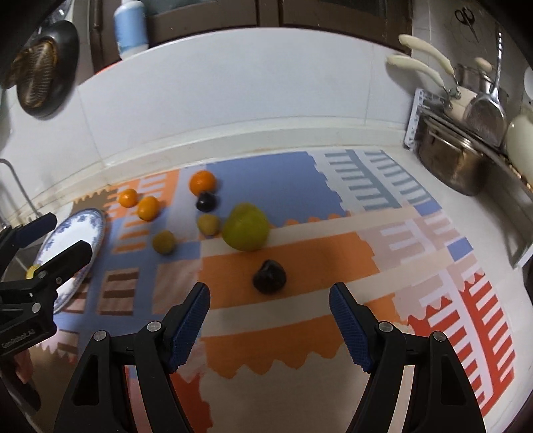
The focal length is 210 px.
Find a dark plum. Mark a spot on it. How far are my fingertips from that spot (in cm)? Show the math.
Where the fingertips would meet: at (271, 285), depth ≈ 12.9 cm
Dark plum: at (269, 277), depth ≈ 16.9 cm
Ahead = object depth - fingertip depth = 16.9 - 12.9 = 4.0 cm
Right of the fingertips ≈ -0.2 cm
Down from the fingertips ≈ 0.4 cm
Distance = sqrt(ahead^2 + right^2 + down^2) = sqrt(4.0^2 + (-0.2)^2 + 0.4^2) = 4.0 cm
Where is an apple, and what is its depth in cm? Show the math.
Location: (246, 227)
Edges: (234, 249), (259, 209)
Size in the image = sqrt((259 - 234)^2 + (249 - 209)^2) = 47 px
Real size ≈ 4.5 cm
Depth = focal length * real size / size in the image = 210 * 4.5 / 47 = 20.1 cm
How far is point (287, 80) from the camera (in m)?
0.295
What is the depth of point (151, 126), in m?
0.302
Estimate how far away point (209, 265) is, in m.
0.203
